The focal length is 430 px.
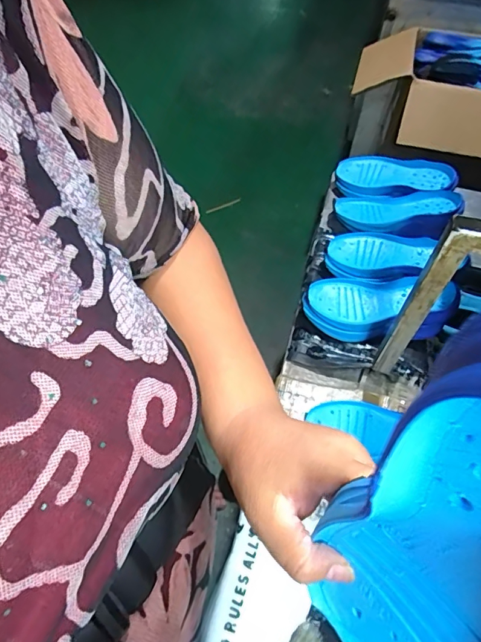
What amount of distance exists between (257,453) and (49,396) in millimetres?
126

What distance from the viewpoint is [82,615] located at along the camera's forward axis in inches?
8.11

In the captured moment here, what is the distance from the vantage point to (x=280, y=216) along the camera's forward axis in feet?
7.259

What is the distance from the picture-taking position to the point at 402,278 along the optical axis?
0.734m

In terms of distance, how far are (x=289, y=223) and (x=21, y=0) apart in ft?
6.590

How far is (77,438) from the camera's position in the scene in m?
0.187

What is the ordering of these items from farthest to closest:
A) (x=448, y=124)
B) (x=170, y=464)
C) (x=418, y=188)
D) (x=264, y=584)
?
(x=448, y=124) → (x=418, y=188) → (x=264, y=584) → (x=170, y=464)

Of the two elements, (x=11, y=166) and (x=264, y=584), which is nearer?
(x=11, y=166)

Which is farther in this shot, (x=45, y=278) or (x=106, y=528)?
(x=106, y=528)

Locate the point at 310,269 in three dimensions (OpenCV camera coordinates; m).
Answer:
(0.134, -0.098, 0.821)

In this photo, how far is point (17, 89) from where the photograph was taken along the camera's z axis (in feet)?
0.580

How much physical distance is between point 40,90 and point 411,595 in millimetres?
277

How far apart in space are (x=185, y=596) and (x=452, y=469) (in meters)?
0.268

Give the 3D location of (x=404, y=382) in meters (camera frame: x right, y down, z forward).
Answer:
(0.260, 0.098, 0.685)

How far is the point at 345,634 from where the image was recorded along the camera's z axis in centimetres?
23.9

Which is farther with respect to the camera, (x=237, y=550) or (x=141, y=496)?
(x=237, y=550)

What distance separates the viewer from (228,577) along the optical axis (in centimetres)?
53.1

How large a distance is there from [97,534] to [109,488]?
2.1 centimetres

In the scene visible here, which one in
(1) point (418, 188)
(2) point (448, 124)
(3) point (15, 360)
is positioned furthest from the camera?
(2) point (448, 124)

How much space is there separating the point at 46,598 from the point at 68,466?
0.057 metres

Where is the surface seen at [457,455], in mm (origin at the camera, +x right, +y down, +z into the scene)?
(64, 40, 128)

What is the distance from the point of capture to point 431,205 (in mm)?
845

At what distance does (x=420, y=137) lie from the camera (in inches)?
47.44
